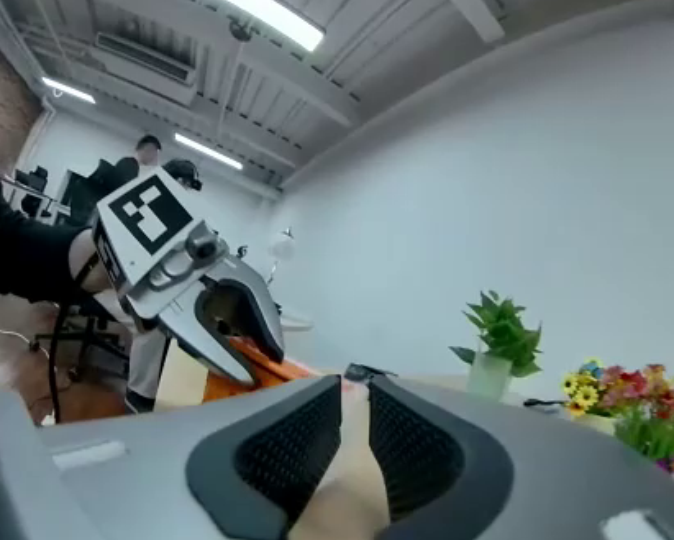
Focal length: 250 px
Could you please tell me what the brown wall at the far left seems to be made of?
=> It seems to be made of brick.
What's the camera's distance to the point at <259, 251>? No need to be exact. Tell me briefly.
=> The scene depth at the point at <259, 251> is 14 ft.
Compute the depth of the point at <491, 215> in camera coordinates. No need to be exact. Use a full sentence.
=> The image puts the point at <491, 215> at a depth of 3 ft.
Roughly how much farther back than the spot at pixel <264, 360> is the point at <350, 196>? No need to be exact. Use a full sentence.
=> The point at <350, 196> is more remote from the camera than the spot at pixel <264, 360> by 7 ft.
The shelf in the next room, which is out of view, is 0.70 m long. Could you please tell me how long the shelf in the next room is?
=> The shelf in the next room is 0.70 m long.
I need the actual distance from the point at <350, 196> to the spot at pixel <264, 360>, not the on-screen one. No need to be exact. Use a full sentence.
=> The actual distance between the point at <350, 196> and the spot at pixel <264, 360> is close to 7 ft.
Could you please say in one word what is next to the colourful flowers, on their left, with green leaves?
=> Plant
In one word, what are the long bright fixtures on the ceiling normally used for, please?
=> Lighting
